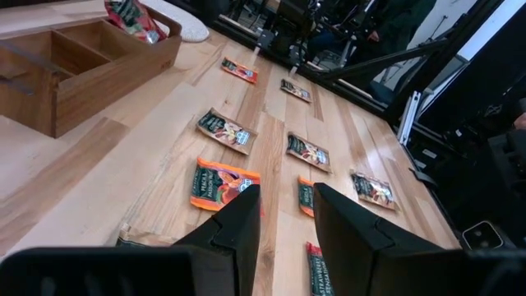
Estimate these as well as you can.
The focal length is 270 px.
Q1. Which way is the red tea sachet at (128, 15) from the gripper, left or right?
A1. Left.

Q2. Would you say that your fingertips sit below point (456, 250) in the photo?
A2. No.

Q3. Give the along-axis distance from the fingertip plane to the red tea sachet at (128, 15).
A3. 11.4 in.

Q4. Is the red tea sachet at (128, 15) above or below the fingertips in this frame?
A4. Above.

